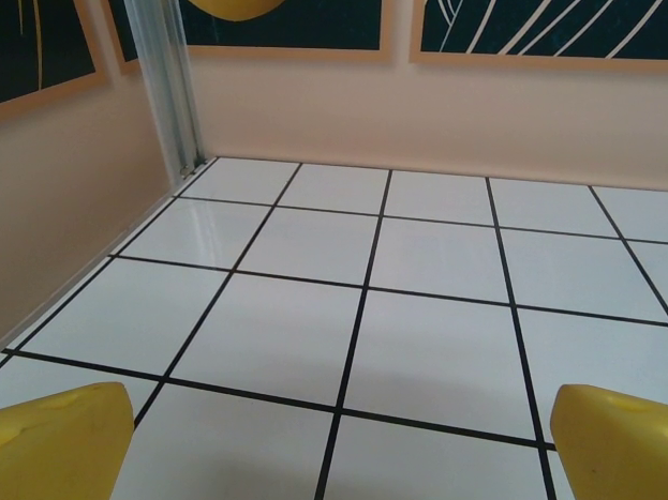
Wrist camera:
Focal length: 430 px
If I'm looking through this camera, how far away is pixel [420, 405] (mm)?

Somewhere near 221 mm.

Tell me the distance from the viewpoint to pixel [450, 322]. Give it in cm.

It's roughly 27 cm from the lens.

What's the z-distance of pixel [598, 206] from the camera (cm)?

The depth is 39 cm.

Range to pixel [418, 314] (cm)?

That's 28 cm.

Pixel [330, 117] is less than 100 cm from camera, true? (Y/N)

Y

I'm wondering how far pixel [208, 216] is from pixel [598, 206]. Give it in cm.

approx 36 cm

